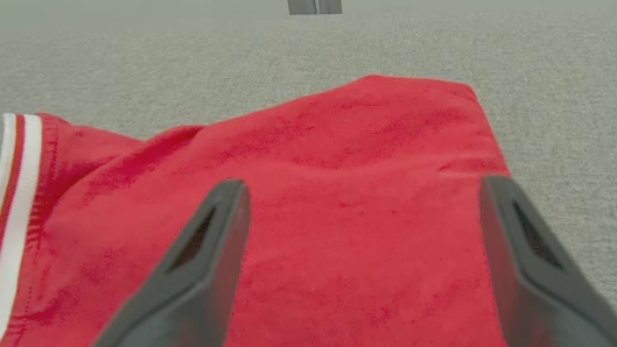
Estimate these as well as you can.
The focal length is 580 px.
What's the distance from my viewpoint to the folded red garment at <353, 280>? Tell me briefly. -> Somewhere near 0.193 meters.
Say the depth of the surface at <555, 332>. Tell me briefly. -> Approximately 0.076 meters.
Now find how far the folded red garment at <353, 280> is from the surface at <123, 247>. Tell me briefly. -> Somewhere around 0.087 meters.
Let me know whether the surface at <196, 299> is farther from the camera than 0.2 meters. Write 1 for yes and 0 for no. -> 0
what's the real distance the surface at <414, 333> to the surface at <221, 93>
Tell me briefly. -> ~0.229 meters
